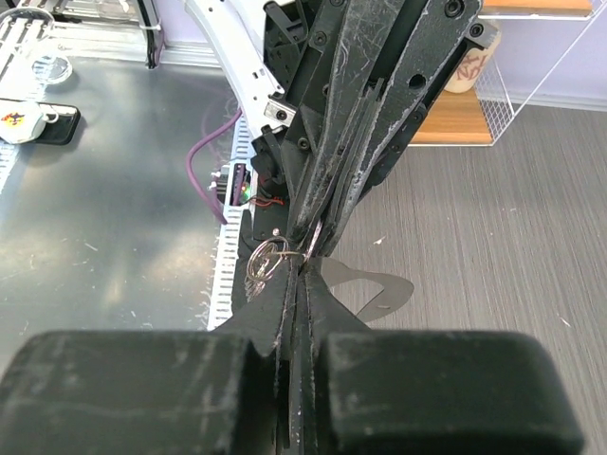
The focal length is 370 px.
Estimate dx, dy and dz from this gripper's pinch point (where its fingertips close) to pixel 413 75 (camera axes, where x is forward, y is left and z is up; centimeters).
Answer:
(0.7, -4.9, 8.2)

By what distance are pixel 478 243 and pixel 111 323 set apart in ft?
1.801

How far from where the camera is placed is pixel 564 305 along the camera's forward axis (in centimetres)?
55.2

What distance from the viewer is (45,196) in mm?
556

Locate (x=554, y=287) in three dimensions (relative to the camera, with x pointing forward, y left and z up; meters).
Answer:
(0.564, -0.383, -0.093)

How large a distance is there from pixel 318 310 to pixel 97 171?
1.962ft

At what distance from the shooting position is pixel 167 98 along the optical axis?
657 millimetres

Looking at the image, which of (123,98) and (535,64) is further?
(535,64)

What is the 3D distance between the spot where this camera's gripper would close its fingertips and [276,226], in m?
0.413

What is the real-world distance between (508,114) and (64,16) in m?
0.890

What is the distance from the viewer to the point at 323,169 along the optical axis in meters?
0.146

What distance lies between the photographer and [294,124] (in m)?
0.195

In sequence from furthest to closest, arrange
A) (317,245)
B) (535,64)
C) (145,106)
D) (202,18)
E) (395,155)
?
(535,64) → (145,106) → (202,18) → (395,155) → (317,245)

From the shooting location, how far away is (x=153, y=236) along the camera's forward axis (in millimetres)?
543

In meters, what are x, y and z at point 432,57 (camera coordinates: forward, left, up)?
(0.154, -0.054, 0.071)

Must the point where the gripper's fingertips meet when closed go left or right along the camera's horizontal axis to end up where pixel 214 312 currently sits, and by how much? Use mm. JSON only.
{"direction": "left", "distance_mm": 119}

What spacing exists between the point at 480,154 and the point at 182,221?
0.524 m

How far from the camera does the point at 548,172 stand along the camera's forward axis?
0.658 meters

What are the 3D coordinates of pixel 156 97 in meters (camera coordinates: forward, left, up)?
(0.656, 0.263, 0.231)

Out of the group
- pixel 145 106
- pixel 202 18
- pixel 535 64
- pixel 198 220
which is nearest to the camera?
pixel 202 18

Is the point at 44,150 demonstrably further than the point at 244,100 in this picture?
Yes

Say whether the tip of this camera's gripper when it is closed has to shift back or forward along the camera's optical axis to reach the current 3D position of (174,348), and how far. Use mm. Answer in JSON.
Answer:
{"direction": "back", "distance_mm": 116}

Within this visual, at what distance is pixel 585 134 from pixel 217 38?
0.701 m

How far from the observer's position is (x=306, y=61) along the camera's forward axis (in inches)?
7.43

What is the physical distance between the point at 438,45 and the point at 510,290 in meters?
0.506

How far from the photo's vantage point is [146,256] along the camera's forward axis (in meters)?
0.529
